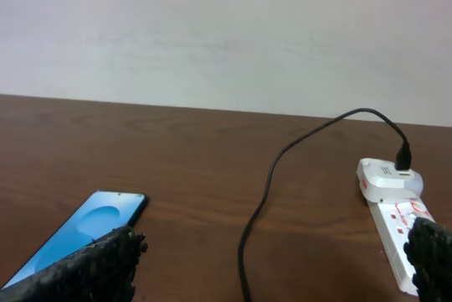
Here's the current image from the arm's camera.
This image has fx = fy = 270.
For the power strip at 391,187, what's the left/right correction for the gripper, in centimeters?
right: 14.6 centimeters
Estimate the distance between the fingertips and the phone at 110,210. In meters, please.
0.303 meters
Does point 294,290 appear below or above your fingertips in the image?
below
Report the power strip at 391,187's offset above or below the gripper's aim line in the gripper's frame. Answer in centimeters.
down: 10.1 centimeters
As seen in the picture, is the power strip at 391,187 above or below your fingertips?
above
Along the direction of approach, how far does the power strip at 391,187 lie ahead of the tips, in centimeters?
19.9 centimeters
